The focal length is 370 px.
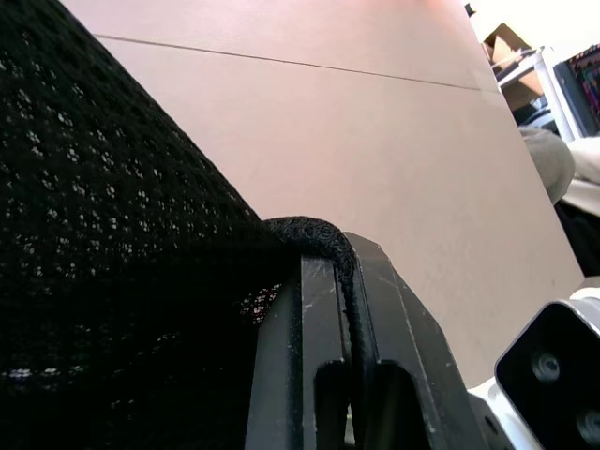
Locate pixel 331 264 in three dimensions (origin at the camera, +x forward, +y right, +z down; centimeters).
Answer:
(7.0, 0.5, 0.8)

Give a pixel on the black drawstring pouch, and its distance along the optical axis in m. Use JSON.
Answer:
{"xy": [113, 281], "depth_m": 0.076}

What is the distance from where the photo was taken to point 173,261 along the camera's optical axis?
76mm

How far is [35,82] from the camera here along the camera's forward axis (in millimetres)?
66

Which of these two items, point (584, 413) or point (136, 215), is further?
point (584, 413)

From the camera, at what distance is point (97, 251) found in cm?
7.4

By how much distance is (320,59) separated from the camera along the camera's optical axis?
0.31 m

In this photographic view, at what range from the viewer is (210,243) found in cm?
7.5

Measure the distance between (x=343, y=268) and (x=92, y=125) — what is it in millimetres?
54

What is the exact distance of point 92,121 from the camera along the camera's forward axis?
0.225 feet

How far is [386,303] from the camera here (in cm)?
6.3

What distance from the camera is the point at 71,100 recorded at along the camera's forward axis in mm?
68

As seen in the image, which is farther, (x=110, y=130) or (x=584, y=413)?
(x=584, y=413)

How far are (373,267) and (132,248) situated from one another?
0.157ft

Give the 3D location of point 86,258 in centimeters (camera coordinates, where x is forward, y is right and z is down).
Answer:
(7.4, -4.4, 0.7)

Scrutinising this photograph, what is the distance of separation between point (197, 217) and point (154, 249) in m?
0.01

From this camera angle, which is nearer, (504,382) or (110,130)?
(110,130)
